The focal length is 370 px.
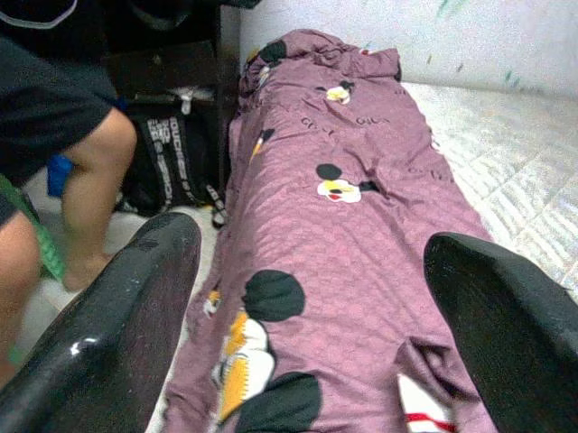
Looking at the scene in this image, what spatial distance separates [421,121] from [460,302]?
101.0 cm

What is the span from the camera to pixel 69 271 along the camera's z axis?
0.942m

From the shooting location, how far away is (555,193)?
836mm

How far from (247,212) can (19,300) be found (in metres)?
0.384

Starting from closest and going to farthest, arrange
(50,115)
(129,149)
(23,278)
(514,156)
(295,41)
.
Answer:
(23,278), (50,115), (129,149), (514,156), (295,41)

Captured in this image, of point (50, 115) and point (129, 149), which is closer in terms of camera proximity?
point (50, 115)

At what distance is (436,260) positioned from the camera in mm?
96

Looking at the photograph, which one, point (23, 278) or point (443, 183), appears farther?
point (443, 183)

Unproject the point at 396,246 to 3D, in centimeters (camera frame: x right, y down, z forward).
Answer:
(17.3, 5.1, 61.4)

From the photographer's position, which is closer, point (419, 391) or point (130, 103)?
point (419, 391)

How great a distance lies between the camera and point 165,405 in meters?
0.774

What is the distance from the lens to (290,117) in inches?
37.10

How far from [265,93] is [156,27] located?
347 mm

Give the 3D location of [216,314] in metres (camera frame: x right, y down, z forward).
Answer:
(-0.179, 0.232, 0.866)

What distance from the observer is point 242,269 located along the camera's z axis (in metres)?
0.617

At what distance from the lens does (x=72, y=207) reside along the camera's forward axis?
83.8 cm

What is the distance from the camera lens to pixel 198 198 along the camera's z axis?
4.094 ft

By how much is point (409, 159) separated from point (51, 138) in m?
0.738

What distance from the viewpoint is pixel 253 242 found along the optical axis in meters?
0.631

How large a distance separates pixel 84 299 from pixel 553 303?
3.12 inches

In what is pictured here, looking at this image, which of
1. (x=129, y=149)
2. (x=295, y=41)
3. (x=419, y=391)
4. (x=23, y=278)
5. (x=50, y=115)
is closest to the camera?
(x=419, y=391)

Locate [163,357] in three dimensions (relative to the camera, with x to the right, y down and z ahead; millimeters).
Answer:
(-28, 31, 80)

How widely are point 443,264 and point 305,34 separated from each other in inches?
51.71
